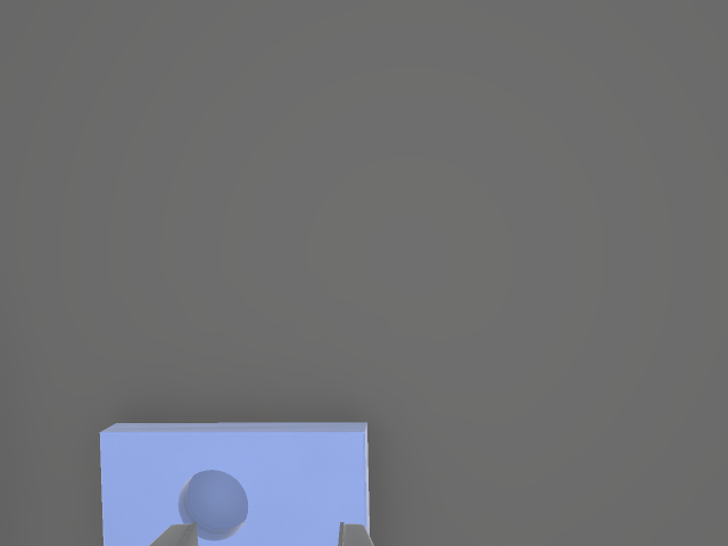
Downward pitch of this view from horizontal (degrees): 86
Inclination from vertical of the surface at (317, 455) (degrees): 90
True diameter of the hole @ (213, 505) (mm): 19
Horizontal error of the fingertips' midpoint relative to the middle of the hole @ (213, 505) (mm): 21
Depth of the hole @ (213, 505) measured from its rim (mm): 7
